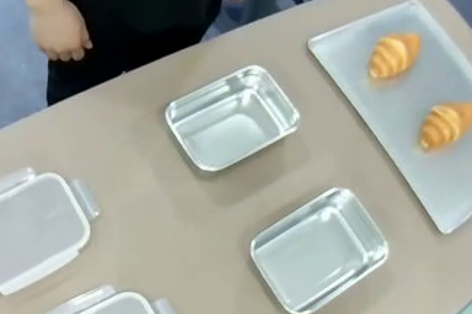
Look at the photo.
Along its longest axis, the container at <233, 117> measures 0.182m.
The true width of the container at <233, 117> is 0.128m.
